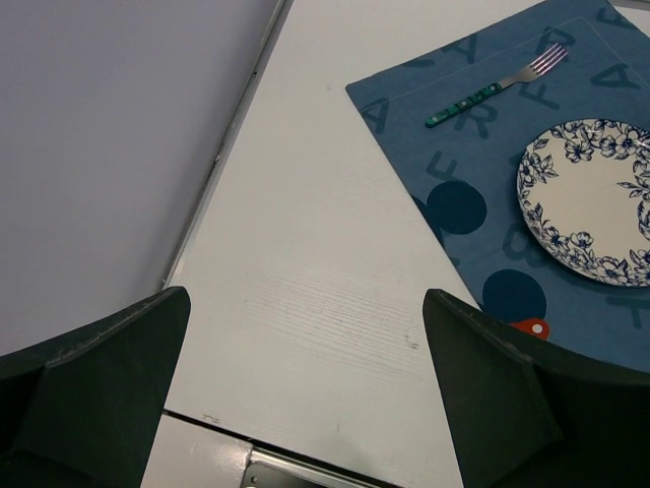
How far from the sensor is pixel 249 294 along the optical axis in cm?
46.4

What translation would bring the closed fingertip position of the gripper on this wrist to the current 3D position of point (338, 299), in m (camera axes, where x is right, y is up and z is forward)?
(0.026, -0.039, 0.305)

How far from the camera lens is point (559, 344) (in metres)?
0.421

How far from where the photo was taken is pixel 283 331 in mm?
447

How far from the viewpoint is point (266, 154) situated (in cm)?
52.6

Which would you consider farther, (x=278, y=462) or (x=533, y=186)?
(x=533, y=186)

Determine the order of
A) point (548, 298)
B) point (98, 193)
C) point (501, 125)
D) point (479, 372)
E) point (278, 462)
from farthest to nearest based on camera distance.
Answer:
point (501, 125), point (548, 298), point (278, 462), point (98, 193), point (479, 372)

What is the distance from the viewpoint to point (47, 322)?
1.137ft

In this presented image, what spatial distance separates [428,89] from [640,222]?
0.303m

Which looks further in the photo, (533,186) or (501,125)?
(501,125)

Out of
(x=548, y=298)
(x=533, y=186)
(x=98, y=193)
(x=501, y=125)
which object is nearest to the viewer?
(x=98, y=193)

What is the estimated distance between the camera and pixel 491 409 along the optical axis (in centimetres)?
9.1

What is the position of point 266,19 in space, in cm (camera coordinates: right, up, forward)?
(-8.4, 35.8, 61.2)

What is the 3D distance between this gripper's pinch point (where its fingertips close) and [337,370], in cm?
30.3

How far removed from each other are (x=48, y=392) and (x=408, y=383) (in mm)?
394

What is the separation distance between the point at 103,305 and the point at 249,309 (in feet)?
0.502

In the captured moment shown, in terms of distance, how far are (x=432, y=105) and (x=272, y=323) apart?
0.355m

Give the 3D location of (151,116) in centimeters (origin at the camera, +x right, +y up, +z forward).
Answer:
(-17.9, 14.2, 41.7)

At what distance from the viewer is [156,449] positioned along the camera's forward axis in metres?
0.409

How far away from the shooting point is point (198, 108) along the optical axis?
0.500 metres

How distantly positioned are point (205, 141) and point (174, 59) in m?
0.120

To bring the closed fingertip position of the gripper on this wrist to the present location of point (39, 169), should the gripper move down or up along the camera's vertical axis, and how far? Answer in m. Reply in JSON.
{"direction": "up", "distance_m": 0.080}

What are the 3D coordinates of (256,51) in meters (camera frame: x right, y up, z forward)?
(-0.098, 0.303, 0.601)

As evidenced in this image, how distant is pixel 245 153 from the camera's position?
1.735ft

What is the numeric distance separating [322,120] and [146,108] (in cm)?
22.6

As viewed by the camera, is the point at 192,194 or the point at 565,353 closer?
the point at 565,353

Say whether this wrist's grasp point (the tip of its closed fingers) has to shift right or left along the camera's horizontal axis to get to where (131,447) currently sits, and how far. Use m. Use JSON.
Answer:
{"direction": "left", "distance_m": 0.045}
